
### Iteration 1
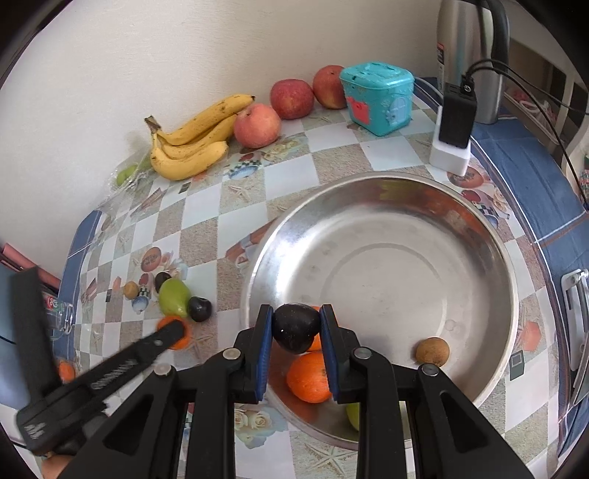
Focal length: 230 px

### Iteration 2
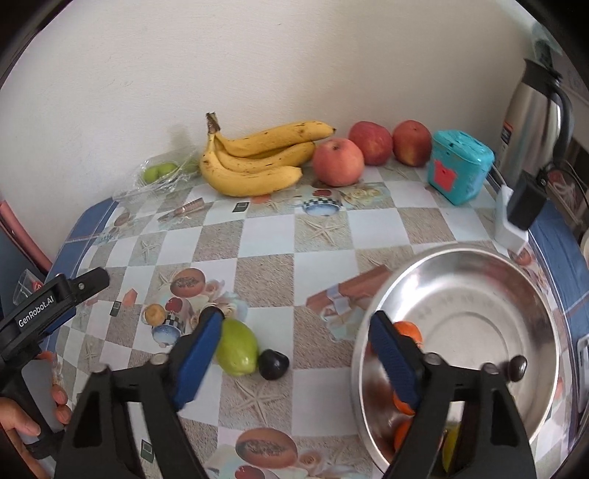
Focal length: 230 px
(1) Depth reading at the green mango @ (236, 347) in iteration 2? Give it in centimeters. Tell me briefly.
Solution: 16.6 cm, roughly.
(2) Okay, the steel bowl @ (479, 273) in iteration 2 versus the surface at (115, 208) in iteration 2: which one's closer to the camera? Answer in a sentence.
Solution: Pretty sure it's the steel bowl @ (479, 273) in iteration 2.
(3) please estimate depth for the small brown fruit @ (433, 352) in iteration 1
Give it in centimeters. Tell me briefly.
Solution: Approximately 13.1 cm.
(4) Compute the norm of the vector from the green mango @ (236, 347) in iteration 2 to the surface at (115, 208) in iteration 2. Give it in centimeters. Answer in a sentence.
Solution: My estimate is 51.3 cm.
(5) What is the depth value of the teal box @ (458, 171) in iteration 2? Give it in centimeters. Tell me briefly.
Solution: Depth: 22.3 cm.
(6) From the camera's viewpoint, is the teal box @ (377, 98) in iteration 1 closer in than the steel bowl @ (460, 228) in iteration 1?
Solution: Nope.
